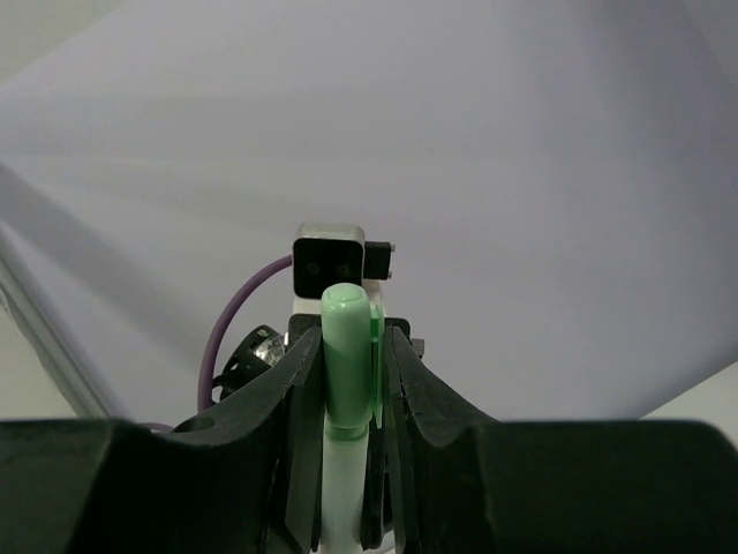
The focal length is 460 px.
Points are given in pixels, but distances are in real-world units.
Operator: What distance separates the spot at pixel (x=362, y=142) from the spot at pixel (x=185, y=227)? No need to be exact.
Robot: That's roughly 0.27 metres.
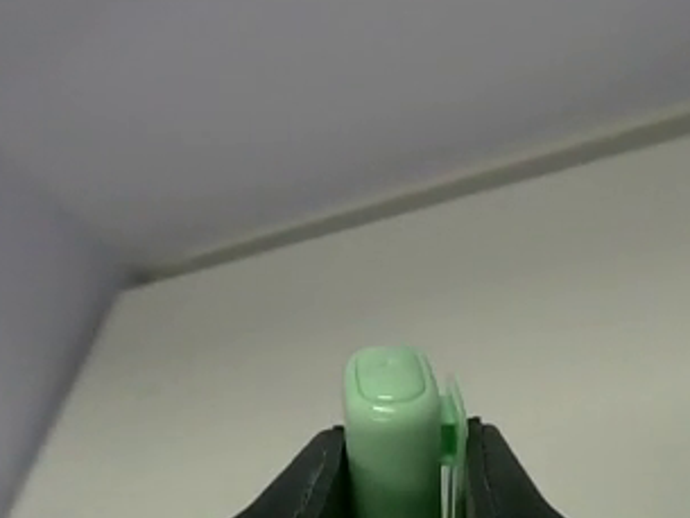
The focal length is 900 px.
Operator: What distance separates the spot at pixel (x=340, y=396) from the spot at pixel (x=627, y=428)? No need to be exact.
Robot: That's roughly 0.21 metres.
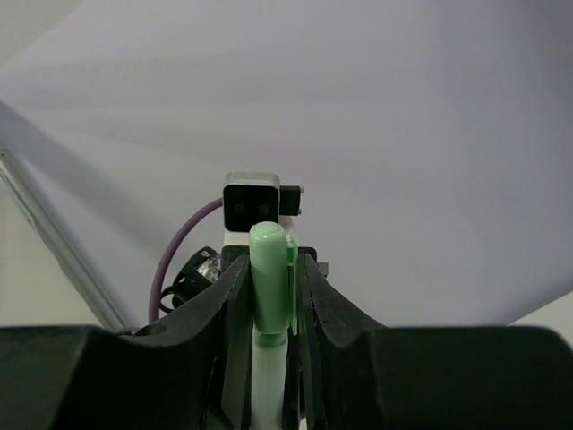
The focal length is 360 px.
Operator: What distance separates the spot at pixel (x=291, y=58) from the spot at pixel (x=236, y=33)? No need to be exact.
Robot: That's roughly 0.10 metres.
